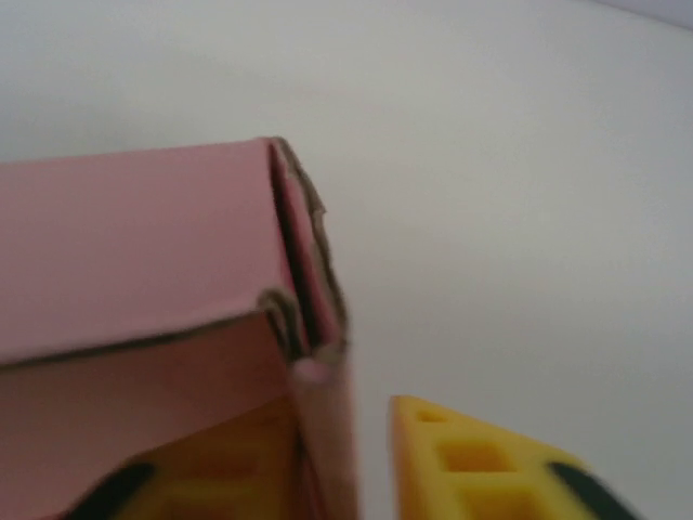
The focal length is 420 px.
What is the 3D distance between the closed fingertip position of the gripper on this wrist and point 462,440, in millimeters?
29

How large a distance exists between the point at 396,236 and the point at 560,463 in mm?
208

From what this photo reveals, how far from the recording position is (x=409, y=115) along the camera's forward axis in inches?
12.34

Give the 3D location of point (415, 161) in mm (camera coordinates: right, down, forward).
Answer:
(46, -68, 296)

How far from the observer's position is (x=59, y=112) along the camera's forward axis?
249mm

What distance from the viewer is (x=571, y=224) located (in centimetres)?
30.5

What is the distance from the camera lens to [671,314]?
29.2 centimetres

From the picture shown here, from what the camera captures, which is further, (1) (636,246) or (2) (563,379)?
(1) (636,246)

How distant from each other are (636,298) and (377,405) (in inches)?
8.01

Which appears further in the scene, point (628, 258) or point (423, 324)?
point (628, 258)

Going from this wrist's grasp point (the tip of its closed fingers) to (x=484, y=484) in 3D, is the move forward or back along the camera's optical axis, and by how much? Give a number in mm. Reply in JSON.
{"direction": "back", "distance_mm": 34}

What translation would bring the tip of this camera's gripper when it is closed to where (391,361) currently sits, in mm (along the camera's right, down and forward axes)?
(22, 20, 139)

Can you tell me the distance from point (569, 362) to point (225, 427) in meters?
0.242

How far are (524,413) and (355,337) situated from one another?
0.105 meters

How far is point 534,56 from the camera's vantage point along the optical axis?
380mm

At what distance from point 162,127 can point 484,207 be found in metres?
0.217

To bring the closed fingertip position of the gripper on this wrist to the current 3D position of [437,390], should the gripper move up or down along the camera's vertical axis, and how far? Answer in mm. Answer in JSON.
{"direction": "down", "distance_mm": 36}

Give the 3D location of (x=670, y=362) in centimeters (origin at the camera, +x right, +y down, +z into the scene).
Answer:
(21.2, 6.8, 27.5)

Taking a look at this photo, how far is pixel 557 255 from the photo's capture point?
291mm

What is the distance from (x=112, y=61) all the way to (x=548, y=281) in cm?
32.1

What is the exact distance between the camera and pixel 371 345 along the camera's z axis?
234 millimetres

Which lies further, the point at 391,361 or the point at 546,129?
the point at 546,129

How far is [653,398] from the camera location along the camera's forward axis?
261mm

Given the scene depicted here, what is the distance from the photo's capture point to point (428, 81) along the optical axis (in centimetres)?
33.4

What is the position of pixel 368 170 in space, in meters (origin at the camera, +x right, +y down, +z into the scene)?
(0.013, -0.059, 0.283)
